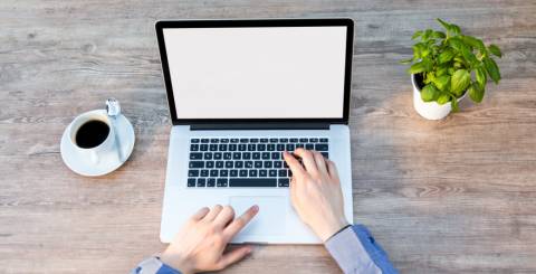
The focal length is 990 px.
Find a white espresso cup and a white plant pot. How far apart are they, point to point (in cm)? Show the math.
White espresso cup: at (98, 148), depth ≈ 187.6 cm
White plant pot: at (430, 105), depth ≈ 191.9 cm
Difference across the image ≈ 63.8 cm
Depth difference = 191.9 − 187.6 = 4.3 cm
Distance = √(difference across the image² + depth difference²) = √(63.8² + 4.3²) = 63.9 cm
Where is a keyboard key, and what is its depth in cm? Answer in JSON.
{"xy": [252, 182], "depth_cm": 189.6}
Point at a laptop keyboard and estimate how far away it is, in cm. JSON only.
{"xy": [245, 161], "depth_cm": 191.3}
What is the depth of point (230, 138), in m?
1.938
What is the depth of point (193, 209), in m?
1.882
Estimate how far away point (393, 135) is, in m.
1.944
